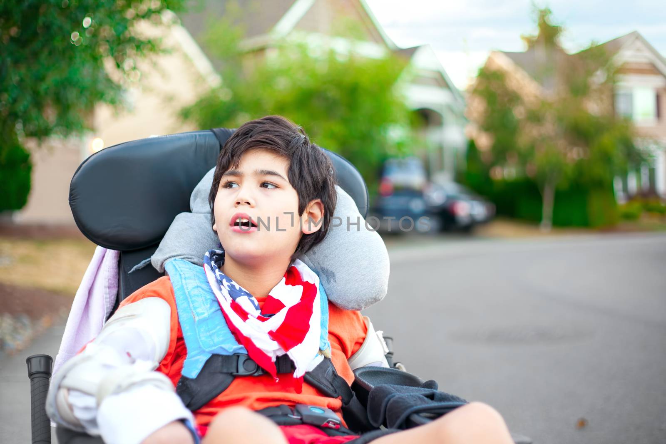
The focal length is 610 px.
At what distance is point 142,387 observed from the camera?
1.50 m

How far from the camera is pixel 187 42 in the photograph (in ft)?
54.7

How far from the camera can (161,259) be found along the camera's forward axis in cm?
216

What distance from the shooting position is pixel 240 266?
2.11 metres

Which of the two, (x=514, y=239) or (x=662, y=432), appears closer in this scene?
(x=662, y=432)

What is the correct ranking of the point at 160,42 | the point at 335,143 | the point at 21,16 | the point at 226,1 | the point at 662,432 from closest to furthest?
the point at 662,432
the point at 21,16
the point at 160,42
the point at 335,143
the point at 226,1

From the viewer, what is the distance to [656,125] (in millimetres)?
19109

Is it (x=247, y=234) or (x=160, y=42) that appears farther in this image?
(x=160, y=42)

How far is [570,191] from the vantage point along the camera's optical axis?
19828 millimetres

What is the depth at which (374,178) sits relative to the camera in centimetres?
1523

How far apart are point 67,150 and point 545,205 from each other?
14310mm

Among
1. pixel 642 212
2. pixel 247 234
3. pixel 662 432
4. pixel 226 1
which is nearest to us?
pixel 247 234

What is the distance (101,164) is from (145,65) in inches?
540

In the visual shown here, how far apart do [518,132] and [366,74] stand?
743 cm

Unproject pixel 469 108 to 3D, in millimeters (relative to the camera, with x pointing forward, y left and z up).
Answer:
(20672, -4601, 3835)

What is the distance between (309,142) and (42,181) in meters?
14.3

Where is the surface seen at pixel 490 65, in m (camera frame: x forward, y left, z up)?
(19.78, -5.09, 5.05)

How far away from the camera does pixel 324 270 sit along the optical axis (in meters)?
2.29

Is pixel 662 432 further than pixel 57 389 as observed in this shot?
Yes

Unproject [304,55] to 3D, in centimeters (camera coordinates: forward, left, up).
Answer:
(1364, 64, 371)

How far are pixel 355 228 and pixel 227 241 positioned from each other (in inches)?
22.9

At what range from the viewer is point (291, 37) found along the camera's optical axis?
14.2 meters

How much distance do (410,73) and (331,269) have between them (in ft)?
42.6
